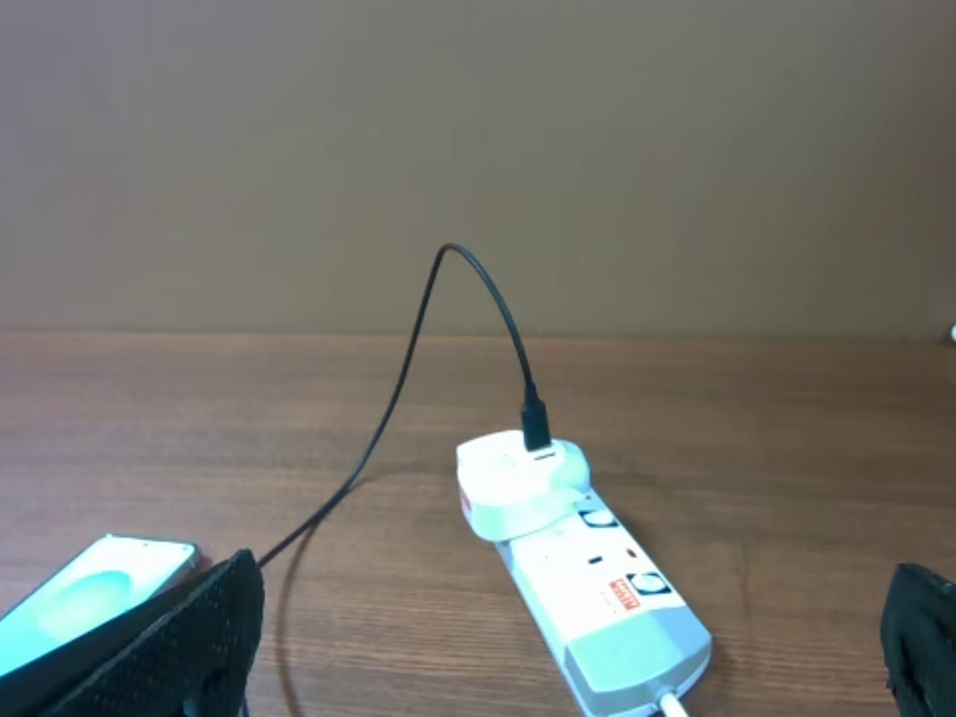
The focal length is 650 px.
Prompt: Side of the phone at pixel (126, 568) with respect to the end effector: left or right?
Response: Left.

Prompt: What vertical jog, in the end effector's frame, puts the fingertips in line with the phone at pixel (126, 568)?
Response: Down: 18.0 centimetres.

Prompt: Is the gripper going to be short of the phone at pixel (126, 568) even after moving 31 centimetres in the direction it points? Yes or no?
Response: No.

